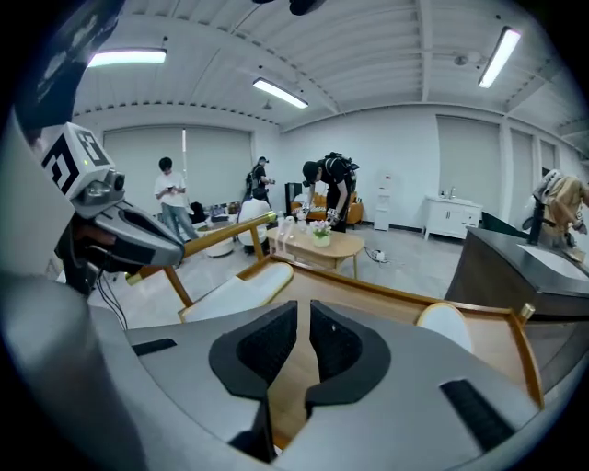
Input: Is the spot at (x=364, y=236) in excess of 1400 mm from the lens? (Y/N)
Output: Y
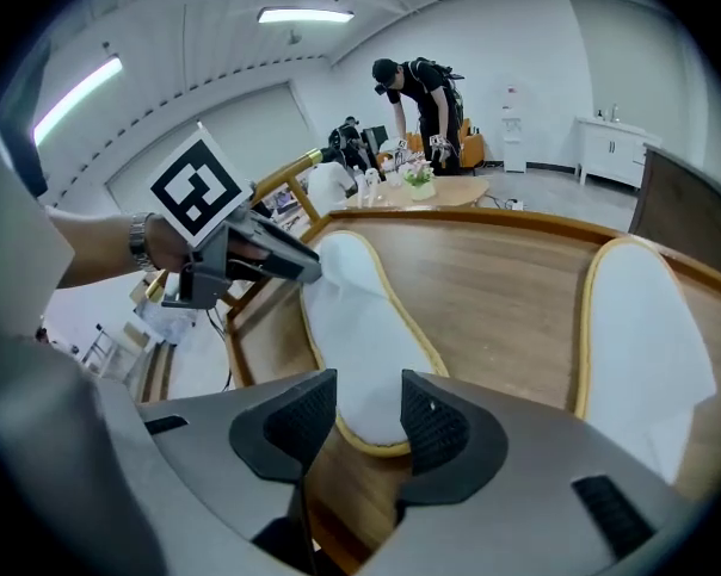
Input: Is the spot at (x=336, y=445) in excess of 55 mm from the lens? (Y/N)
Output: Y
